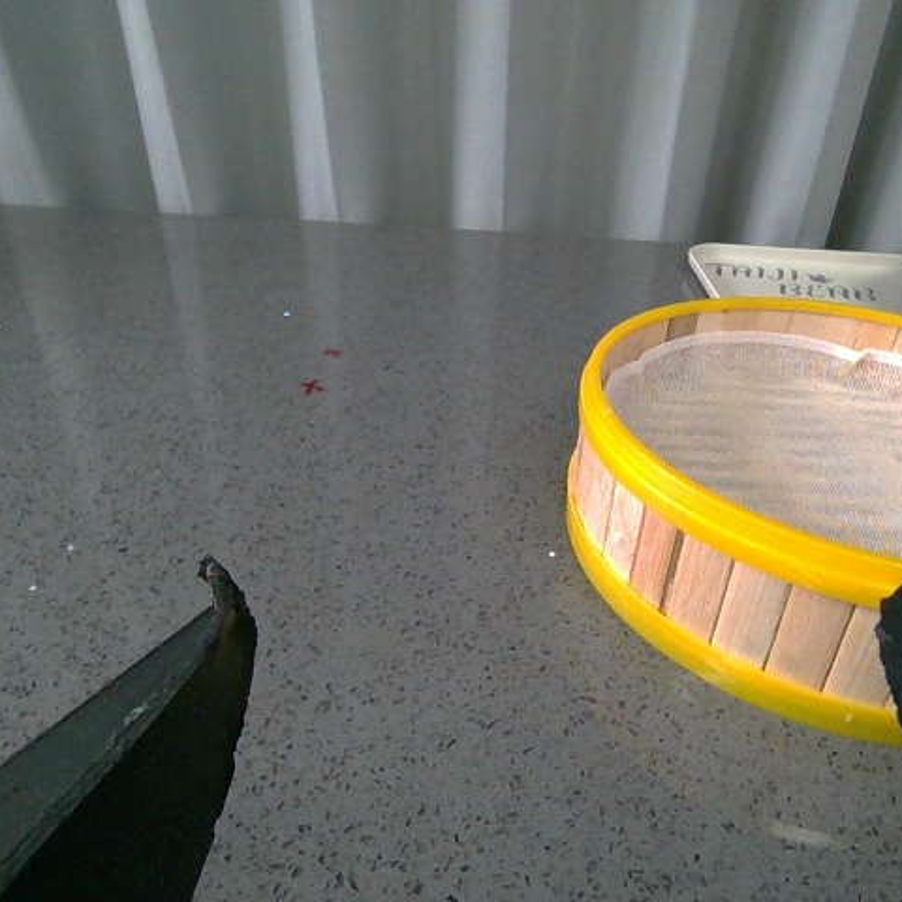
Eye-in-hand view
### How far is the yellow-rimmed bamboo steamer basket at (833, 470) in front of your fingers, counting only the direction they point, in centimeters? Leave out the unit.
19.6

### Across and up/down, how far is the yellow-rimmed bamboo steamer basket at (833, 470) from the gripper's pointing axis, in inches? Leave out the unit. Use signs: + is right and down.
[+5.4, +3.6]

